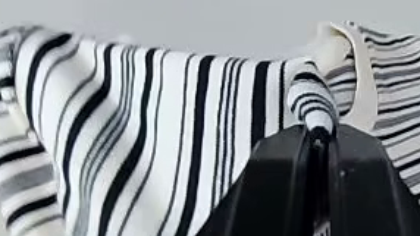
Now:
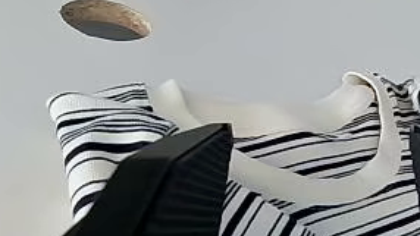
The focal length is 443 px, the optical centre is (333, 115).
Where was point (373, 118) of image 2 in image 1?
[349, 70]
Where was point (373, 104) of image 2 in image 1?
[349, 56]
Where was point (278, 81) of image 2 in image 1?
[247, 33]
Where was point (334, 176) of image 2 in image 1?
hidden
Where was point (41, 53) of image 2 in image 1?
out of view
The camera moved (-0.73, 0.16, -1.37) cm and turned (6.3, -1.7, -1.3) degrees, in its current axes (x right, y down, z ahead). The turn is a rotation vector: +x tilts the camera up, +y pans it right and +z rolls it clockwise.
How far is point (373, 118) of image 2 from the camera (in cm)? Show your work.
In image 1: (349, 70)
Lens distortion: small
Corrected for the turn = (349, 70) rotated by (-6.3, 1.7, 1.3) degrees = (363, 119)
Parallax in x = 363 − 373 = -10 px
Pixels from centre = 363 − 333 = 30 px
Depth = (focal length × move right − pixels from centre × move ahead) / parallax = (443 × (-0.73) − 30 × (-1.37)) / (-10) = (-323.39 − (-41.1)) / (-10) = -282.29 / (-10) = 28.2 cm
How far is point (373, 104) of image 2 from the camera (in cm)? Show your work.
In image 1: (349, 56)
Lens distortion: small
Corrected for the turn = (349, 56) rotated by (-6.3, 1.7, 1.3) degrees = (363, 106)
Parallax in x = 363 − 373 = -10 px
Pixels from centre = 363 − 333 = 30 px
Depth = (focal length × move right − pixels from centre × move ahead) / parallax = (443 × (-0.73) − 30 × (-1.37)) / (-10) = (-323.39 − (-41.1)) / (-10) = -282.29 / (-10) = 28.2 cm
